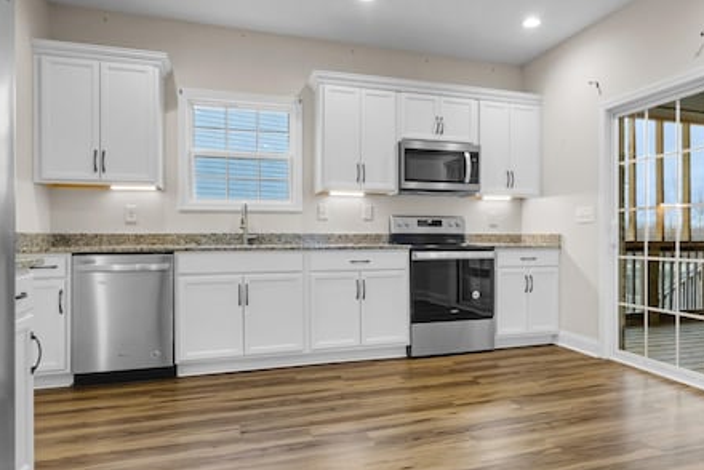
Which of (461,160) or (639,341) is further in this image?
(461,160)

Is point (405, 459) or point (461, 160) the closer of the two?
point (405, 459)

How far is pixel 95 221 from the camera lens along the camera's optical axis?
4213mm

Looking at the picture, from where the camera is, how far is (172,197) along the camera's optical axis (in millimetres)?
4352

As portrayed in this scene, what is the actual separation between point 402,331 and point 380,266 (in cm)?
57

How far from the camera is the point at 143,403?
3.17 metres

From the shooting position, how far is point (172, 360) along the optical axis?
12.2 ft

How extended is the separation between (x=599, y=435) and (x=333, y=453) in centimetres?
129

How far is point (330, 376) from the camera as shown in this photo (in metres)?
3.64

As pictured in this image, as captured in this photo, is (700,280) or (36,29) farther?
(36,29)

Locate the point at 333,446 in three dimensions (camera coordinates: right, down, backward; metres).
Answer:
(-0.08, 0.99, -2.39)

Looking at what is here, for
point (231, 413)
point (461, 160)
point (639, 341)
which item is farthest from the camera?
point (461, 160)

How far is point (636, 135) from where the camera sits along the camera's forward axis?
12.3 feet

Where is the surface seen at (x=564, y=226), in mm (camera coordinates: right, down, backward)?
(1921, -80, -4439)

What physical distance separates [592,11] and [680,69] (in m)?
0.97

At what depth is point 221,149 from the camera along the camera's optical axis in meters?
4.47

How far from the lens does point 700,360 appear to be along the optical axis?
3.18m

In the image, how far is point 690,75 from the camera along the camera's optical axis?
312 cm

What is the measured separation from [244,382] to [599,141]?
3.29 meters

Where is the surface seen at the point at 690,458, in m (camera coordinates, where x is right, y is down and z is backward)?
(1.49, 0.98, -2.10)

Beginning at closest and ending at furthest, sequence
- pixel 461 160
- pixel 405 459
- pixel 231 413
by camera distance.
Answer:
pixel 405 459 → pixel 231 413 → pixel 461 160

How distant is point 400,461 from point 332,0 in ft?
10.6

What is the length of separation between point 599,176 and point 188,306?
331 centimetres
